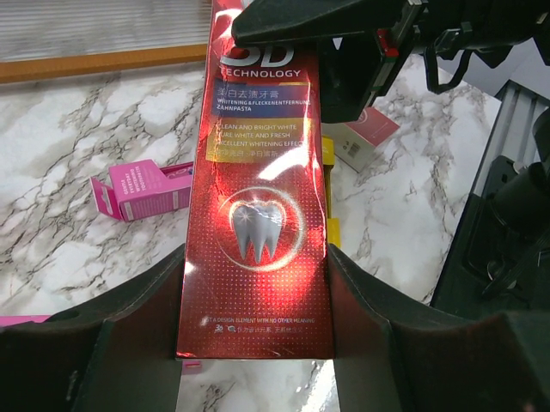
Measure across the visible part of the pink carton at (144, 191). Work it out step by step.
True size ≈ 4.5 cm
Endpoints: (139, 161), (149, 215)
Size in the image = √((149 − 139)² + (215 − 161)²) = 55 px
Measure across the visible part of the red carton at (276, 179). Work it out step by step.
True size ≈ 5.3 cm
Endpoints: (194, 179), (322, 179)
Size in the image = 322 − 194 = 128 px
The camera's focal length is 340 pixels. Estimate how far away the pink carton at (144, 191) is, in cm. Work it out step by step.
Depth = focal length × true size / size in the image = 340 × 4.5 / 55 = 27.8 cm
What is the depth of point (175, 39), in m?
0.43
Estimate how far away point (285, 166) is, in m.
0.14
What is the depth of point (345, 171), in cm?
36.9
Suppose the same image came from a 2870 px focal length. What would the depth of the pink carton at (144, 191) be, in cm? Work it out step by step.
Depth = focal length × true size / size in the image = 2870 × 4.5 / 55 = 234.8 cm
